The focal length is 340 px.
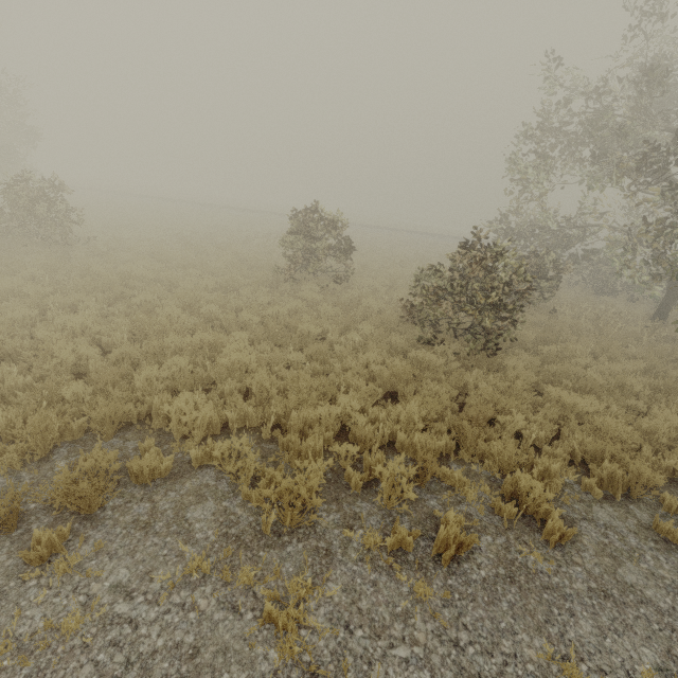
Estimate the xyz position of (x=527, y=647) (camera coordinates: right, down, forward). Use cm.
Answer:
(171, 281, 309)

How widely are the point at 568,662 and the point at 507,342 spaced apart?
7660 mm

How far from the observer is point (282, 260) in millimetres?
16516

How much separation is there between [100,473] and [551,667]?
4903 mm

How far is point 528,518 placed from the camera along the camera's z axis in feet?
14.5

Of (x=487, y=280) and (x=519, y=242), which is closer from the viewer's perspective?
(x=487, y=280)

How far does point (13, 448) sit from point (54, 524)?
1337 mm

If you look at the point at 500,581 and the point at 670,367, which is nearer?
the point at 500,581

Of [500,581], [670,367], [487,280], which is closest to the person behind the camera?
[500,581]

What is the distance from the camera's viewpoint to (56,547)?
131 inches

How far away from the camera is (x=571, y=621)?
3340mm

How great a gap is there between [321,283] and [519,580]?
10.6 meters

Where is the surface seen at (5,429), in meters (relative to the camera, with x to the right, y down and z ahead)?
(-4.46, 1.21, 4.54)

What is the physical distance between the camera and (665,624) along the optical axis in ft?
11.2

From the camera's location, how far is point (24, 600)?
296 cm

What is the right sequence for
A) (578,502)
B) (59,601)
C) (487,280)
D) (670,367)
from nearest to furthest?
(59,601) → (578,502) → (487,280) → (670,367)

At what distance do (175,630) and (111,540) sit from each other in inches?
47.7

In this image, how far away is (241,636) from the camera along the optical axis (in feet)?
9.55

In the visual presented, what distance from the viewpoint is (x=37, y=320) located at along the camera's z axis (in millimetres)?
7805

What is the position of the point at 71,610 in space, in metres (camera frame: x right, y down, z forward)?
(-2.22, 2.26, 2.82)

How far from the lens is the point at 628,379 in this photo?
25.4ft

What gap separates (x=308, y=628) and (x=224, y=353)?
5.03 meters

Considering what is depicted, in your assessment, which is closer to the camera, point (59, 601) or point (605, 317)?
point (59, 601)
